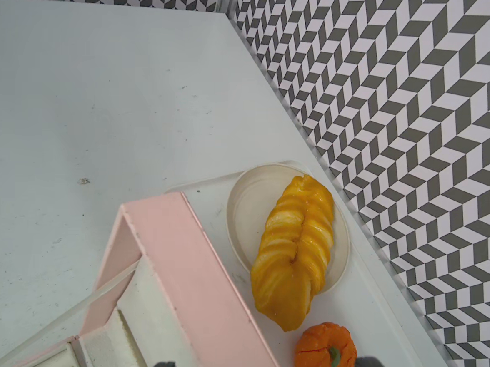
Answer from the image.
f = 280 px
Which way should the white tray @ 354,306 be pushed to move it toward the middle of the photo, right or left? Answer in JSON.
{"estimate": "left"}
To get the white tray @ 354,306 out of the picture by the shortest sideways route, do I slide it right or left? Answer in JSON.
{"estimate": "right"}
